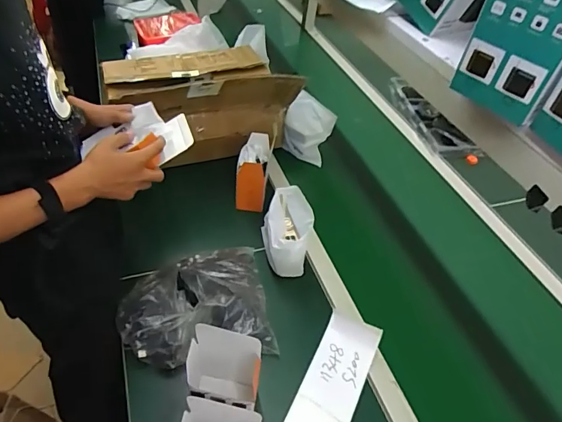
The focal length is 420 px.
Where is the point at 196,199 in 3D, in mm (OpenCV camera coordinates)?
(-216, -31, 1046)

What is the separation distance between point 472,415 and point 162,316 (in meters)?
0.827

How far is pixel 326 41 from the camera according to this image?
1.710 metres

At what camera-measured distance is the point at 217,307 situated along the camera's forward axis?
2.445 ft

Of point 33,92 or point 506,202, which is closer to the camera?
point 33,92

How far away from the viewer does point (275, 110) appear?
3.409ft

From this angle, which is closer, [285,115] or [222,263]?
[222,263]

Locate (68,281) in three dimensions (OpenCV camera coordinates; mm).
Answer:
(-343, 114, 651)

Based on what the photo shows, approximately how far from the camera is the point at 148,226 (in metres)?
0.988

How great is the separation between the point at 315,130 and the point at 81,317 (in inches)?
27.20

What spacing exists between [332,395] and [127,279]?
1.425 feet

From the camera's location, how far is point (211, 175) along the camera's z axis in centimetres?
108.8

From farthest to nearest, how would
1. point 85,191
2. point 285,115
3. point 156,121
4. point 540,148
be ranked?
1. point 285,115
2. point 156,121
3. point 85,191
4. point 540,148

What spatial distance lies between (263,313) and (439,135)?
793 mm

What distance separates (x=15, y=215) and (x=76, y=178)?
104 mm

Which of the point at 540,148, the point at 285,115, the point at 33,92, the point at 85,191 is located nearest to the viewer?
the point at 540,148

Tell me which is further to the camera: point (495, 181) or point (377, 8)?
point (495, 181)

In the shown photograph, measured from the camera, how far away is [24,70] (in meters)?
0.462

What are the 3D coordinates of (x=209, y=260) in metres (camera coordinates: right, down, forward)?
(-0.144, 0.098, 0.834)

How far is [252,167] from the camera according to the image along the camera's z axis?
2.968ft

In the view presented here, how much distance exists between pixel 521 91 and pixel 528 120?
0.094 ft

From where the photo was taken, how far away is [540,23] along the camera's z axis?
0.380 meters

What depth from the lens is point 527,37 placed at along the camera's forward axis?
0.392m
